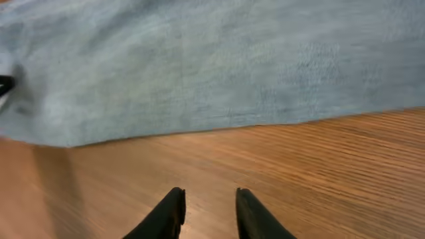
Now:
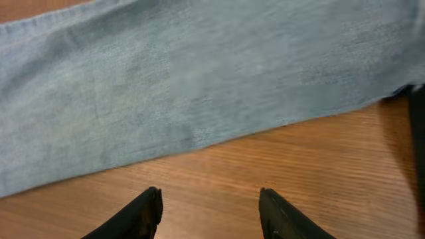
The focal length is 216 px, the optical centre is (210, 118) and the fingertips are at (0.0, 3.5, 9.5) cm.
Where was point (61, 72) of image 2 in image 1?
[147, 27]
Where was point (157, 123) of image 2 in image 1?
[252, 88]
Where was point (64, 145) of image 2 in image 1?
[144, 102]
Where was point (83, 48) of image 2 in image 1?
[174, 2]
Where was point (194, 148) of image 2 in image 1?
[291, 122]
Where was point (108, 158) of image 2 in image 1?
[189, 120]
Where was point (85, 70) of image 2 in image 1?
[173, 25]
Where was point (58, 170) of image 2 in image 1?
[134, 126]
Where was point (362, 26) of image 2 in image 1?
out of view
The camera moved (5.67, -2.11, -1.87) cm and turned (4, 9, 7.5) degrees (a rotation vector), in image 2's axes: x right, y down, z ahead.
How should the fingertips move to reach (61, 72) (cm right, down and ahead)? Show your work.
Same point in image 1: (147, 27)
Lens distortion: small
With the camera's turn undone = (147, 27) rotated by (-4, -9, -7.5) degrees = (99, 51)
Disparity in x = 99 - 61 = 38 px
Pixels from centre = 99 - 210 = -111 px
Depth = (focal length × move right - pixels from centre × move ahead) / disparity = (216 × 5.67 - (-111) × (-1.87)) / 38 = (1224.72 - 207.57) / 38 = 1017.15 / 38 = 26.8 cm
Right of the camera ≈ -18.7 cm
Down from the camera ≈ -5.7 cm
From the fingertips = (right, down, depth) - fingertips = (-18.7, -5.7, 26.8) - (0.0, 3.5, 9.5) = (-18.7, -9.2, 17.3) cm
Between the fingers? no
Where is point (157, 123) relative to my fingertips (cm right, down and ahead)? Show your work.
Same point in image 1: (252, 88)
Lens distortion: small
With the camera's turn undone = (252, 88) rotated by (-4, -9, -7.5) degrees = (214, 101)
Disparity in x = 214 - 157 = 57 px
Pixels from centre = 214 - 210 = 4 px
Depth = (focal length × move right - pixels from centre × move ahead) / disparity = (216 × 5.67 - 4 × (-1.87)) / 57 = (1224.72 - (-7.48)) / 57 = 1232.2 / 57 = 21.6 cm
Right of the camera = (x - centre x) × depth / focal length = (157 - 210) × 21.6 / 216 = -5.3 cm
Down from the camera = (y - centre y) × depth / focal length = (123 - 118) × 21.6 / 216 = 0.5 cm
From the fingertips = (right, down, depth) - fingertips = (-5.3, 0.5, 21.6) - (0.0, 3.5, 9.5) = (-5.3, -3.0, 12.1) cm
Between the fingers? no
